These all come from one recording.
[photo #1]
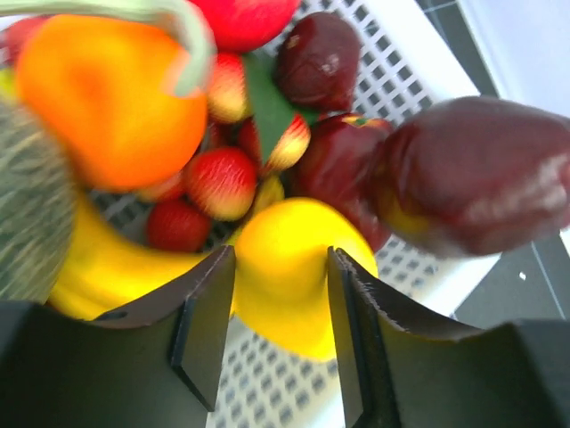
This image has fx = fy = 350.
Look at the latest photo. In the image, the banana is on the left.
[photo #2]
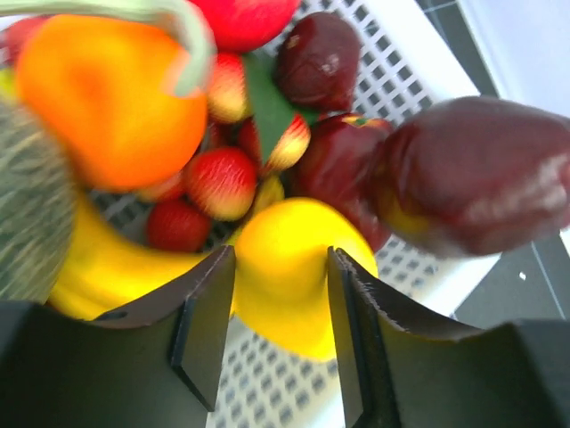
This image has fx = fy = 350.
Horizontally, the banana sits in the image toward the left.
